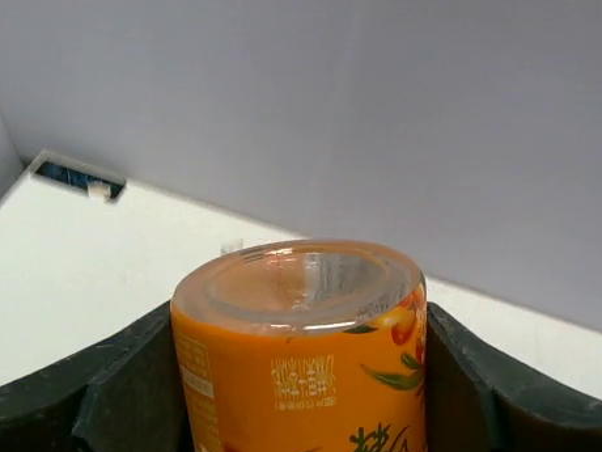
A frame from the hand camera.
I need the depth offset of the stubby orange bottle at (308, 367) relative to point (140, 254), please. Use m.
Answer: -0.486 metres
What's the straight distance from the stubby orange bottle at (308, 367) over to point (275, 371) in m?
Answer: 0.006 metres
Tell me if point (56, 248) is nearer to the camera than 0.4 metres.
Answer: no
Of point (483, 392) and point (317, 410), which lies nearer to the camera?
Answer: point (483, 392)
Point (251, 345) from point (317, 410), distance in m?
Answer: 0.019 metres
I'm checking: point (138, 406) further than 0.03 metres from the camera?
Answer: yes
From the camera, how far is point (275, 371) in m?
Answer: 0.099 metres
